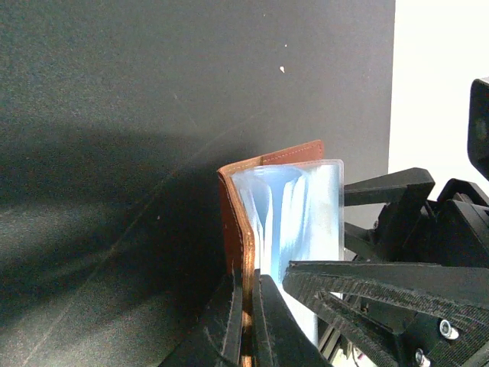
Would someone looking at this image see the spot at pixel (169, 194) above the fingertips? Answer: yes
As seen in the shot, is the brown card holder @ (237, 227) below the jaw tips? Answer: no
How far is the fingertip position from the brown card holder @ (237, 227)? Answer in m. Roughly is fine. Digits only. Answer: 0.02
